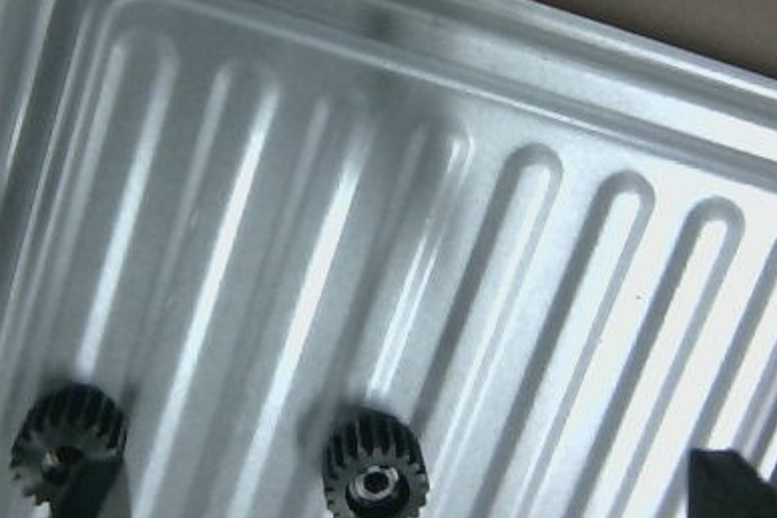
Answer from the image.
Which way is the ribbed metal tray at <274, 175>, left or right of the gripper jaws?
left
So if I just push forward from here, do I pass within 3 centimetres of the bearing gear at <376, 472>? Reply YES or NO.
YES
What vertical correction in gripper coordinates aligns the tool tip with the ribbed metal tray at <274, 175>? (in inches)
1.9 inches up
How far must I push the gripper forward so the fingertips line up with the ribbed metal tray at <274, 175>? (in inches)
about 1.3 inches
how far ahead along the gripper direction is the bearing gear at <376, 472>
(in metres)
about 0.032 metres
